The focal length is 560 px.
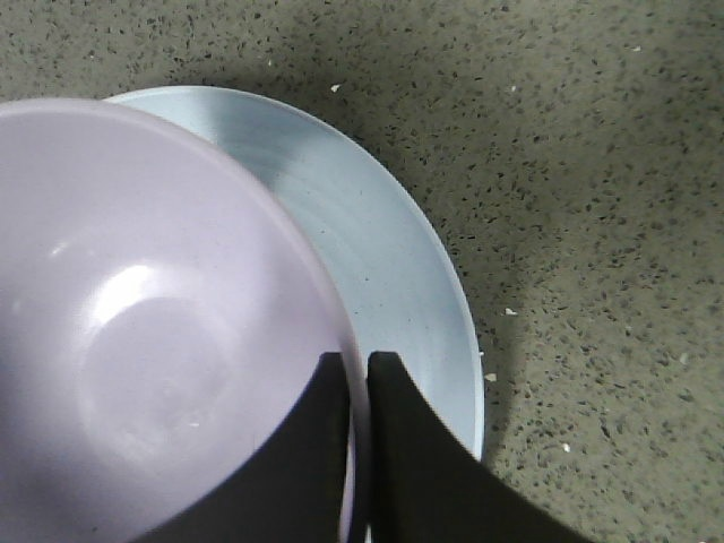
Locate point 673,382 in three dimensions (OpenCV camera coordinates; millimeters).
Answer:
(109, 46, 197)

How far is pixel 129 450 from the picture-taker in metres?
0.156

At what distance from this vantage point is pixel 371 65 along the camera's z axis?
0.227 meters

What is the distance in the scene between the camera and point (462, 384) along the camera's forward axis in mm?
184

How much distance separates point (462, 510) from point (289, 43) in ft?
0.687

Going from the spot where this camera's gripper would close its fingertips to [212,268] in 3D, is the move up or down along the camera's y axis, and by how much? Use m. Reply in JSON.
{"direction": "up", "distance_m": 0.026}

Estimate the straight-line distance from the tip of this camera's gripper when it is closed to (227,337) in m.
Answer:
0.051

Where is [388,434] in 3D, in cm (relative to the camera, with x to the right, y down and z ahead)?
(0.4, 2.7, 8.4)

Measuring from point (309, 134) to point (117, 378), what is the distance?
0.336 ft

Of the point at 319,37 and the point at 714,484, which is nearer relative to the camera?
the point at 714,484

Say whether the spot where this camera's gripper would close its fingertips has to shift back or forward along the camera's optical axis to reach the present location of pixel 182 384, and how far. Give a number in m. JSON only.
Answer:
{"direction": "forward", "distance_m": 0.036}

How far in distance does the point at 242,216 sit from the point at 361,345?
0.085 metres

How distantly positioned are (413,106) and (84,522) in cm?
17.5

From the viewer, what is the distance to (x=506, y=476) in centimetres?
20.3

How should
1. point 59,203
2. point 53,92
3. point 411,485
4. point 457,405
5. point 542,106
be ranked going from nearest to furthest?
point 411,485 < point 59,203 < point 457,405 < point 542,106 < point 53,92

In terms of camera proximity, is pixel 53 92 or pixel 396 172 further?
pixel 53 92

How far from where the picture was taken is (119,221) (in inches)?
5.89

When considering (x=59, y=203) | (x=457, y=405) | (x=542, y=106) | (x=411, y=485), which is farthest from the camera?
(x=542, y=106)

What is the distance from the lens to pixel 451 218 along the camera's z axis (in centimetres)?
21.5

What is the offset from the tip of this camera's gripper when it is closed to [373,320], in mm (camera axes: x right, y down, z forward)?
(4, -5, 84)

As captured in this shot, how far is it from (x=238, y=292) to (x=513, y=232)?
4.34 inches

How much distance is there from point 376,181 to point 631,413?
0.397 ft

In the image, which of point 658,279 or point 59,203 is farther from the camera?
point 658,279

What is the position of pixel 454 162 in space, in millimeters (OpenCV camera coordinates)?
(36, -35, 217)

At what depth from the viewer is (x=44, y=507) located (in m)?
0.148

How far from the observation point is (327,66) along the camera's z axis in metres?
0.229

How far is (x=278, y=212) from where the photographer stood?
0.130 metres
